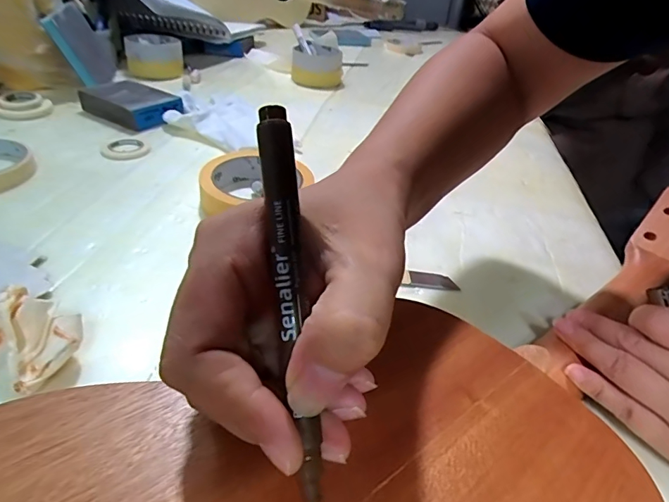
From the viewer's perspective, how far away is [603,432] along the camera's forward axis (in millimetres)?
180

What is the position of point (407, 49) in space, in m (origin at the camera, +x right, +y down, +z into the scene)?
(0.159, -0.438, 0.978)

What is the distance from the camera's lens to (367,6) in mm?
1109

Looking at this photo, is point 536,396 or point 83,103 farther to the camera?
point 83,103

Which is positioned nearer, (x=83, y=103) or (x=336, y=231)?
(x=336, y=231)

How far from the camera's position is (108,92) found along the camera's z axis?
538 mm

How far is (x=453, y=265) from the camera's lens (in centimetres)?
36.9

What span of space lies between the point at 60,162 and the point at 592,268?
501mm

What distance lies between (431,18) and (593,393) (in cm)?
121.9

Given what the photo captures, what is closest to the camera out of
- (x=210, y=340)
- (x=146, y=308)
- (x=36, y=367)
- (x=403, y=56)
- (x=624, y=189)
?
(x=210, y=340)

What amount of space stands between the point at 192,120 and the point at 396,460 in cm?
45.5

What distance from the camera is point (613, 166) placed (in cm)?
102.8

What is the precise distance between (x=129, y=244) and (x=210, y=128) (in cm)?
20.2

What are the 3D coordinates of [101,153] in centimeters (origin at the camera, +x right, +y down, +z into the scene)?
(-23.6, -10.0, 46.6)

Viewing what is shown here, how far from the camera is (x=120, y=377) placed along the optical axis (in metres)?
0.262

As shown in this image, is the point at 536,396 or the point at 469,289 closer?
the point at 536,396

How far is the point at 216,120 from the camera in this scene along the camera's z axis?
52.7 centimetres

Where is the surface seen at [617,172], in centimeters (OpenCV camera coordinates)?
(65.3, -18.2, 103.3)

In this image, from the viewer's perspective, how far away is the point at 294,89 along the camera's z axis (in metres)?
0.708

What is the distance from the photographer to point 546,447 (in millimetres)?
171

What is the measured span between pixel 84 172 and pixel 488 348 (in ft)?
1.322

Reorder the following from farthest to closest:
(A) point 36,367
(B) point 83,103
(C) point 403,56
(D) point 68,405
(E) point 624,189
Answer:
(E) point 624,189 → (C) point 403,56 → (B) point 83,103 → (A) point 36,367 → (D) point 68,405

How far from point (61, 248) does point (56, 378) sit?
12.5cm
